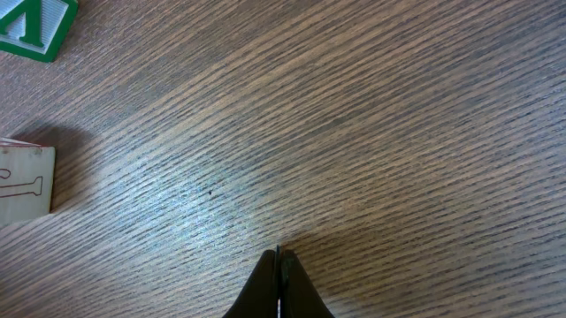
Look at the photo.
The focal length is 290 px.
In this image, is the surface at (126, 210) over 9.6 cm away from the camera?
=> Yes
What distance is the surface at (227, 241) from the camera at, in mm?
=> ~111 mm
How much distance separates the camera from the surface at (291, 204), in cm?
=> ~10.6 cm
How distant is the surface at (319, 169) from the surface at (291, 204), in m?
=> ~0.017 m
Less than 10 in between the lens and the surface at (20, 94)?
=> Yes
